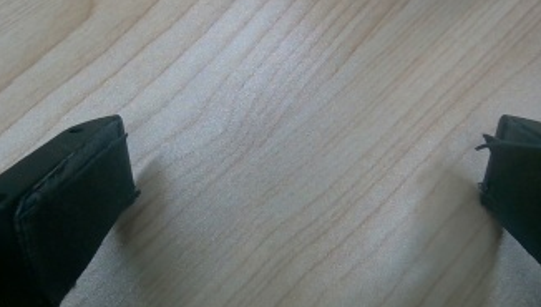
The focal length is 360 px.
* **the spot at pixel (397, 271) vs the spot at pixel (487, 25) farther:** The spot at pixel (487, 25)
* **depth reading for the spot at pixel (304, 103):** 10.4 cm
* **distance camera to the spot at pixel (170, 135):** 10.2 cm
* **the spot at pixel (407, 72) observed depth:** 10.6 cm
